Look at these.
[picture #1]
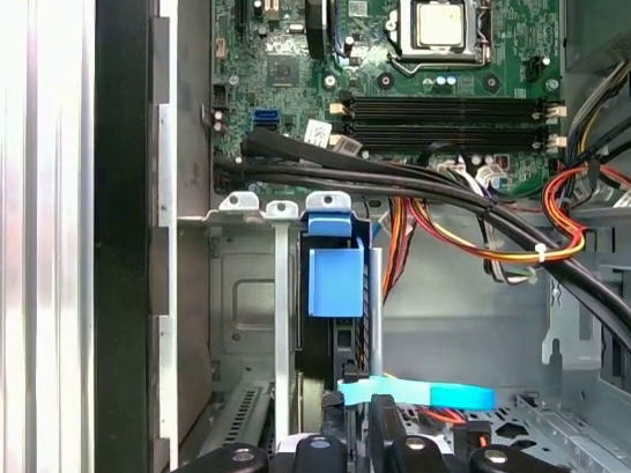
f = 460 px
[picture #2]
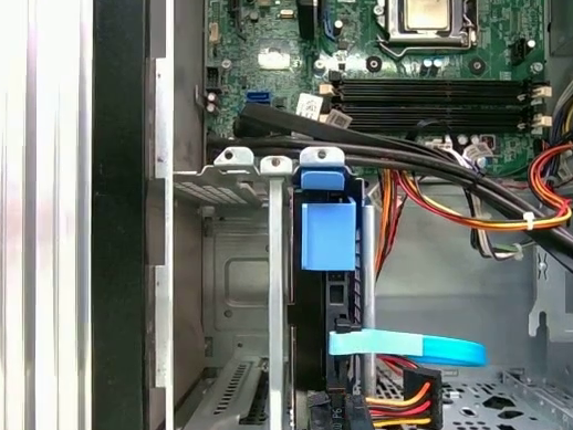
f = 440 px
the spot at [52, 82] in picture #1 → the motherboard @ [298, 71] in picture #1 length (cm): 18.1
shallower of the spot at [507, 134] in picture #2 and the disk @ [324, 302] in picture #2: disk @ [324, 302] in picture #2
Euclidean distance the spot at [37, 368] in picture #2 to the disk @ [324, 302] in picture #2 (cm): 26.8
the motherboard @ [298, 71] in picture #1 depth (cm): 31.8
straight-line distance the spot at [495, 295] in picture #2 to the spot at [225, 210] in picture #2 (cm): 21.3
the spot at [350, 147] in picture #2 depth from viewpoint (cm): 24.0
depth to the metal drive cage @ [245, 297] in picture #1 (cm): 33.1
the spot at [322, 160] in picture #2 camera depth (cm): 17.0
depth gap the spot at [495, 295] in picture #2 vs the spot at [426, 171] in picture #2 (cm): 6.9
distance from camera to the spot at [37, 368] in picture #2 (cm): 33.0
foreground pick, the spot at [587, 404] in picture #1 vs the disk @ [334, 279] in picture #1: disk @ [334, 279] in picture #1
